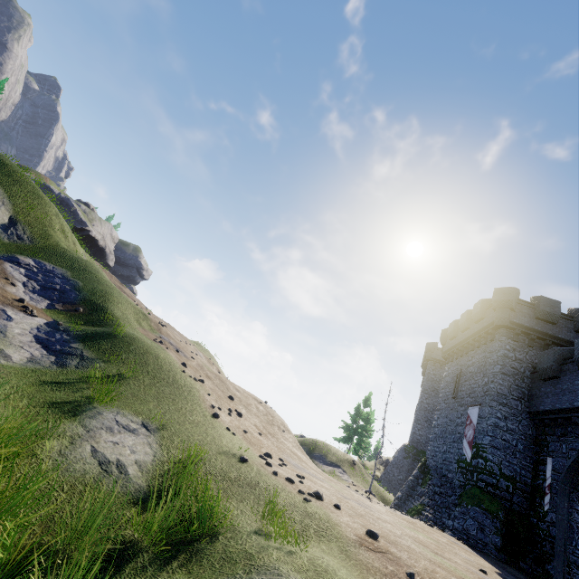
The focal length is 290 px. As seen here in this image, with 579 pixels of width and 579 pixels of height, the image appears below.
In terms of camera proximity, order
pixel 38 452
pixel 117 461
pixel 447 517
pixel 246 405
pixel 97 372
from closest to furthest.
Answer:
pixel 38 452 < pixel 117 461 < pixel 97 372 < pixel 246 405 < pixel 447 517

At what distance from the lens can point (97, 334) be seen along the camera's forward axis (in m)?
11.2

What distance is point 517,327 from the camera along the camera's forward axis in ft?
69.6

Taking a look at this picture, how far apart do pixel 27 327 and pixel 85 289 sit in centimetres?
605

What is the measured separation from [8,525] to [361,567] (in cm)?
536

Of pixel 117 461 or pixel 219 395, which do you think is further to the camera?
pixel 219 395

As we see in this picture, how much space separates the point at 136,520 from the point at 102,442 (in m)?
2.35

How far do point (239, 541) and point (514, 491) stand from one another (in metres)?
20.6

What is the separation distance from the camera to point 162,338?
1664cm

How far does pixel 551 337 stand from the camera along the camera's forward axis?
2078 cm

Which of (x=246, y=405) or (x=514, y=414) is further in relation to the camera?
(x=514, y=414)

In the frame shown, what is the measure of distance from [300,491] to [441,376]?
158 ft

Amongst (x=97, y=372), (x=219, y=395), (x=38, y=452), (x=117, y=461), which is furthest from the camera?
(x=219, y=395)

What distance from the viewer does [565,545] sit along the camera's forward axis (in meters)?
14.0

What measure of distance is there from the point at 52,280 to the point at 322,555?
16.3m

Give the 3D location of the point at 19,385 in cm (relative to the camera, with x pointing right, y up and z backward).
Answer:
(-595, -212, -638)

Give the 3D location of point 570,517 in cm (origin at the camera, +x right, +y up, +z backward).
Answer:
(1420, -1155, -1463)

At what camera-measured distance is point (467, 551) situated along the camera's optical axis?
1193cm

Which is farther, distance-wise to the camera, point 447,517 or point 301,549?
point 447,517

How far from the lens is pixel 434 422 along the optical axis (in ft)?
89.8

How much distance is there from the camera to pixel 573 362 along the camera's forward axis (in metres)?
17.0

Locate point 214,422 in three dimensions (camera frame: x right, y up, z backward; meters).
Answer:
(-2.55, -4.56, -9.89)
